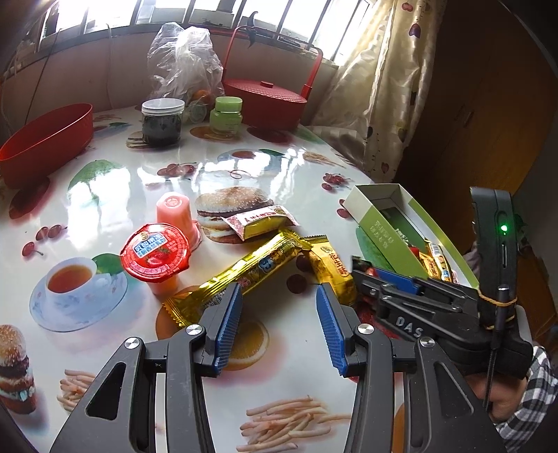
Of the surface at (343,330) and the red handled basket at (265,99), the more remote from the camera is the red handled basket at (265,99).
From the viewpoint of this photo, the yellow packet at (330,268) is 18.4 cm away.
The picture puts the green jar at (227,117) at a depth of 32.6 cm.
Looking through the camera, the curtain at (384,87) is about 54.5 cm away.
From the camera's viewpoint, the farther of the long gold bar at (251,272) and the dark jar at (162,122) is the dark jar.
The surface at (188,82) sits 30.5 cm from the camera.
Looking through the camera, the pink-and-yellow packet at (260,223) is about 19.9 cm away.
